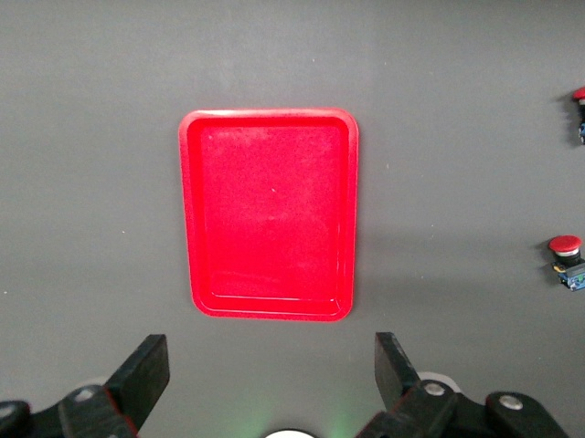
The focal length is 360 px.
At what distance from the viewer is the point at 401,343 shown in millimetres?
601

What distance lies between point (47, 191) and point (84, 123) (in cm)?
13.8

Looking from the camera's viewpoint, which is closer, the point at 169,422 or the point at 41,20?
the point at 41,20

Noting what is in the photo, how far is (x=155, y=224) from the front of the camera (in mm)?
592

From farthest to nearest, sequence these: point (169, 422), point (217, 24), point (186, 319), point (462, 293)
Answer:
point (169, 422), point (186, 319), point (462, 293), point (217, 24)

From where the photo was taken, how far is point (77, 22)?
526 millimetres

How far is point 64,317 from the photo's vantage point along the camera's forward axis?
656mm

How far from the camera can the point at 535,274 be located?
550 millimetres

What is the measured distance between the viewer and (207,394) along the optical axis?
66.6cm

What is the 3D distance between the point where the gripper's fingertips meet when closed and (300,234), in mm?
410

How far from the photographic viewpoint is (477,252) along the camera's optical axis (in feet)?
1.807

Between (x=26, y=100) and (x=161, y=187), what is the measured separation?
0.254m

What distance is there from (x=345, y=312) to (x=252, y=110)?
0.347 metres

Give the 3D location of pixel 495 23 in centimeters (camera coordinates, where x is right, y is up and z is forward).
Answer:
(27.0, 27.0, 47.3)

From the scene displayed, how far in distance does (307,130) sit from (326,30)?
13.9 centimetres

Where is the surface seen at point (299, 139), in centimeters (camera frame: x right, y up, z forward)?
(0.6, 12.7, 53.5)

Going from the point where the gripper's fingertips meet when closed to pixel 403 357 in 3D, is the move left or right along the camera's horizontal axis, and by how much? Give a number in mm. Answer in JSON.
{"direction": "right", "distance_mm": 49}

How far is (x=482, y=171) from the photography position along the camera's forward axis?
20.51 inches

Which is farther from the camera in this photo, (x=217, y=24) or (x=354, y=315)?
(x=354, y=315)

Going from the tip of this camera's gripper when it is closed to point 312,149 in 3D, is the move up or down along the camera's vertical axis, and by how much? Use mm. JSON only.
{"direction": "up", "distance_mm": 174}

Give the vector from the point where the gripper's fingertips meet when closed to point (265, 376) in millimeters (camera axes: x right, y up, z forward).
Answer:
(-44, -218, 479)

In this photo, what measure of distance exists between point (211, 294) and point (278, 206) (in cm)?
19.6

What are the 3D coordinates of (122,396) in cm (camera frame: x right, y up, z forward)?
(-5.6, -5.6, 11.4)

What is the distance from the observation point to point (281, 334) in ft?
2.032

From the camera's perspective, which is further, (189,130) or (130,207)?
(130,207)

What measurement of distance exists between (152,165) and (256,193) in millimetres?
175

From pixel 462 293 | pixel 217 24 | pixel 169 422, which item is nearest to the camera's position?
pixel 217 24
